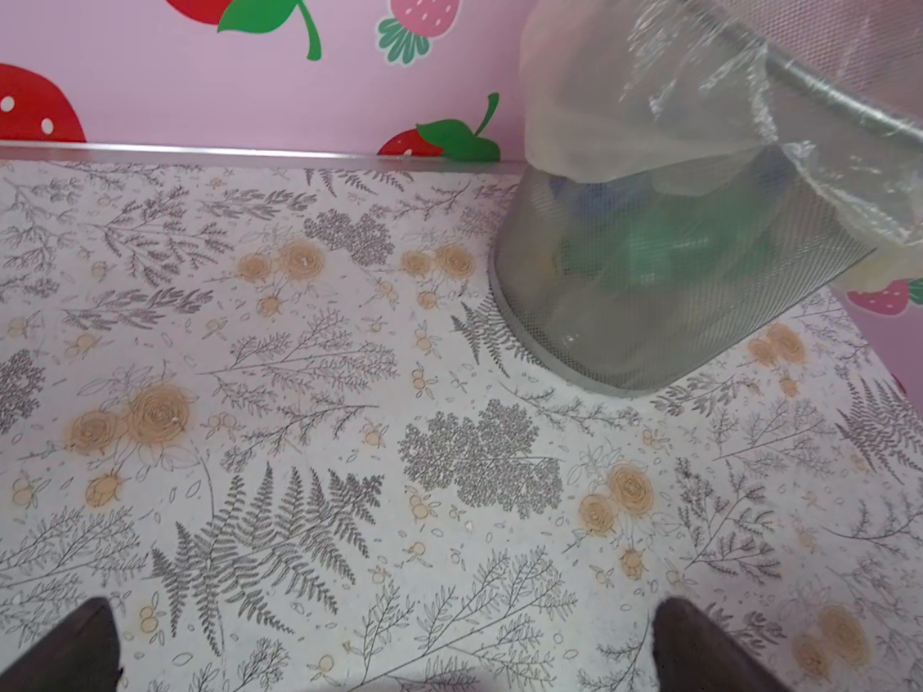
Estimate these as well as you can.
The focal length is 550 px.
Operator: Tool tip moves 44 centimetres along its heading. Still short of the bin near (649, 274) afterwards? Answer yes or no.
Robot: no
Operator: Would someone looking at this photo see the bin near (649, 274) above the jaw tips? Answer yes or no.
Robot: yes
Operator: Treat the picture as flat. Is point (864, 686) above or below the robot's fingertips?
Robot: below
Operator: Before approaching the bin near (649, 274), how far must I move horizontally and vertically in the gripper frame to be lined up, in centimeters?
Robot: right 17.4 centimetres; down 6.2 centimetres
